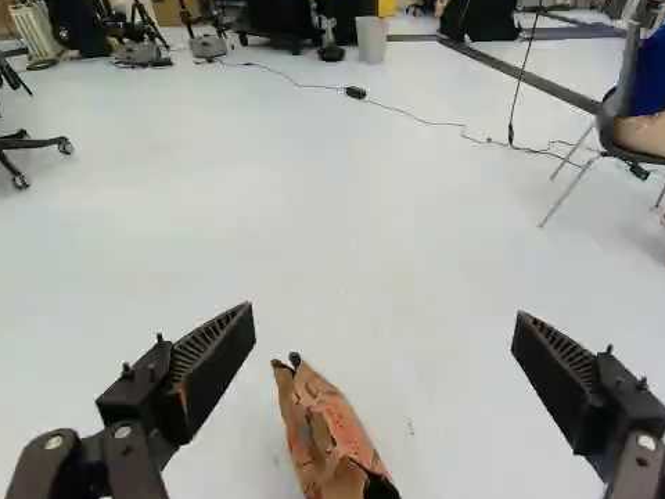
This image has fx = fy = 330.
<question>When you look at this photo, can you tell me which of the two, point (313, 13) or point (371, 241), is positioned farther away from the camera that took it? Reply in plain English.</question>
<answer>Of point (313, 13) and point (371, 241), the one with the larger depth is point (313, 13).</answer>
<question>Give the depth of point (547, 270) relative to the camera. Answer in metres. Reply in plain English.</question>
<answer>The camera's distance to point (547, 270) comes out to 1.27 m.</answer>
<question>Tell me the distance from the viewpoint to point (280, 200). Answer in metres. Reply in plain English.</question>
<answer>From the lens, point (280, 200) is about 1.76 m away.</answer>
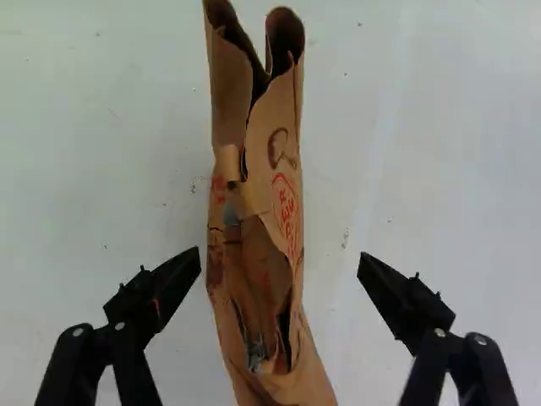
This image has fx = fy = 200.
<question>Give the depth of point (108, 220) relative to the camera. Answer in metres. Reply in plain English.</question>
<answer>The camera's distance to point (108, 220) comes out to 0.38 m.</answer>
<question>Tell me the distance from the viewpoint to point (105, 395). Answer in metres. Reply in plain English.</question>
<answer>From the lens, point (105, 395) is about 0.37 m away.</answer>
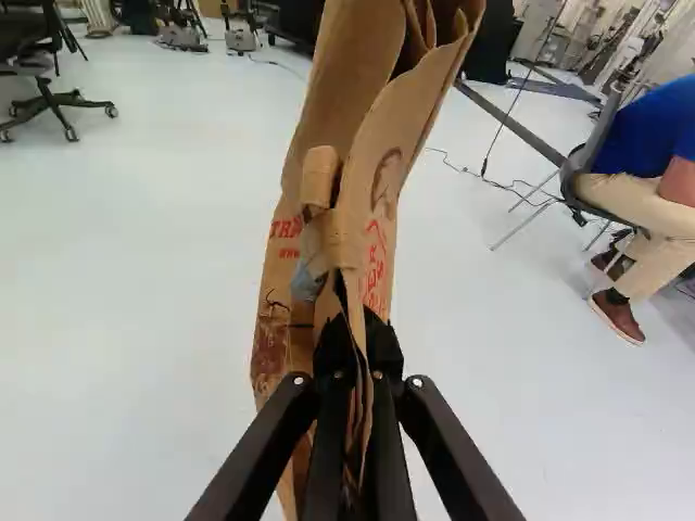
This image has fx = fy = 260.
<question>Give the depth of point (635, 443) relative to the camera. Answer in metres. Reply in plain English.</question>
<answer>The camera's distance to point (635, 443) comes out to 0.95 m.</answer>
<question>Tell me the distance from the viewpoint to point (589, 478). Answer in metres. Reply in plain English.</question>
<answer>From the lens, point (589, 478) is about 0.86 m away.</answer>
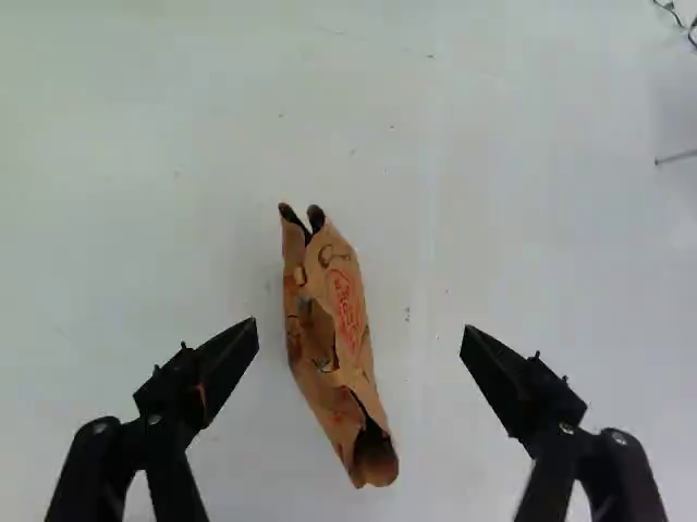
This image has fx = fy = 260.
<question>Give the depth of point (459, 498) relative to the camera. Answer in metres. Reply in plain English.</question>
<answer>The camera's distance to point (459, 498) comes out to 0.64 m.</answer>
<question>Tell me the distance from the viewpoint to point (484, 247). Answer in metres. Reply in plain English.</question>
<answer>From the lens, point (484, 247) is about 0.75 m away.</answer>
